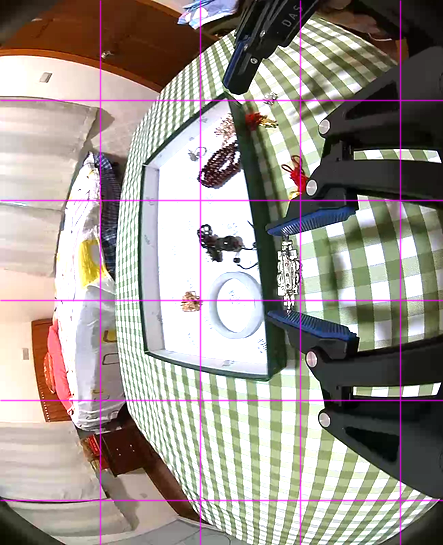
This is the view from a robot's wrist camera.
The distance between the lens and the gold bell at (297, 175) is 0.16 meters.
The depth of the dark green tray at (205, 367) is 0.20 meters.
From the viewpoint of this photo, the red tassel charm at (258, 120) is 0.20 meters away.
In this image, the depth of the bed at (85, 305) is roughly 0.52 meters.
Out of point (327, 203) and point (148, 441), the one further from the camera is point (148, 441).
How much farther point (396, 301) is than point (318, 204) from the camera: 0.04 meters.
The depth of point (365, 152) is 0.13 meters.
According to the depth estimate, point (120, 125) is 1.25 meters from the camera.
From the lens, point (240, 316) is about 0.21 meters away.
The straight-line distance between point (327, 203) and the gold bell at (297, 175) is 0.11 meters.
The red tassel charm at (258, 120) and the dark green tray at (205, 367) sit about 0.29 meters from each other.
